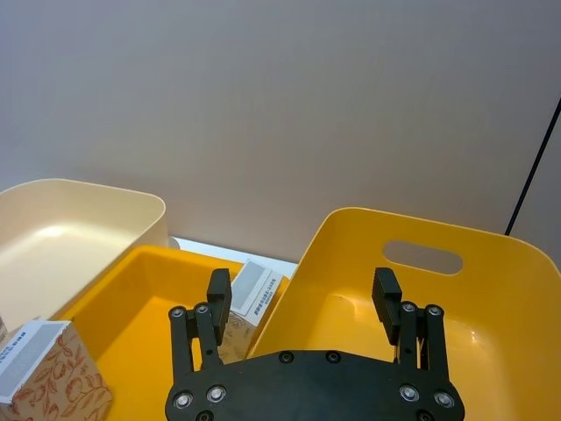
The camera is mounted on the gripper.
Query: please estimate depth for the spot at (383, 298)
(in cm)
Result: Approx. 15.9 cm.
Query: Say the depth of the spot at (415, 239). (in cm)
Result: Approx. 35.5 cm.
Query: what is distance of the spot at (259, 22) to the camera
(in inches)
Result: Approx. 13.1 in.
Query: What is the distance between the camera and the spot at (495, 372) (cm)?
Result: Approx. 32.8 cm.
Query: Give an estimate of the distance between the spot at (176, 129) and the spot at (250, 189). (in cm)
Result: Approx. 11.7 cm.
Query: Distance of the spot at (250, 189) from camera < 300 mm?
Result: No.
